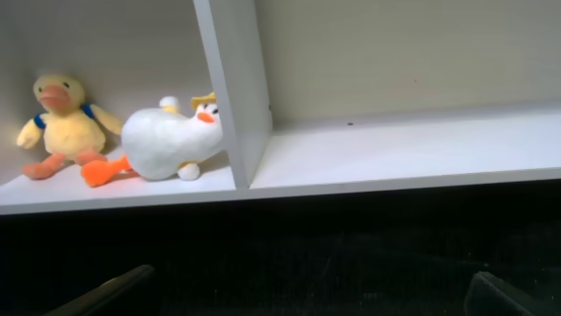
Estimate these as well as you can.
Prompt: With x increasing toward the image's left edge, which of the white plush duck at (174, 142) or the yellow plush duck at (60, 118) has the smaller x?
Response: the white plush duck

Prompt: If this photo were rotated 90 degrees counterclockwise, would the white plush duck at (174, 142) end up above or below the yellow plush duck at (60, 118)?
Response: above

